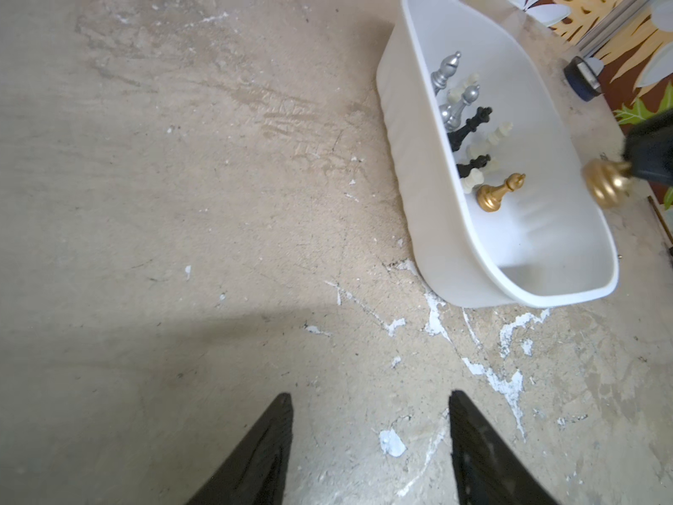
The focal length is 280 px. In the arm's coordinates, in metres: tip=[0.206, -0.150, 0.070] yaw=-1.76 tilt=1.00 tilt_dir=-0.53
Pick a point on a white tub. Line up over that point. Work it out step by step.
White tub: at (533, 255)
Going straight down, the gripper lands at: (317, 402)
Offset right in the image ≈ 0.196 m
Offset up in the image ≈ 0.114 m
Image right, in the arm's axes = (cos(yaw), sin(yaw)) = (cos(-1.76), sin(-1.76)) = (-0.188, -0.982)
Image up, in the arm's axes = (-sin(yaw), cos(yaw)) = (0.982, -0.188)
Move = offset right × image right + offset up × image up = 0.196 × (-0.188, -0.982) + 0.114 × (0.982, -0.188) = (0.075, -0.214) m
Goal = tip + move = (0.206, -0.150) + (0.075, -0.214) = (0.281, -0.364) m
Distance to move = √(0.075² + (-0.214)²) = 0.227 m
Already lined up (within 0.02 m)? 0.227 ≥ 0.02, so no
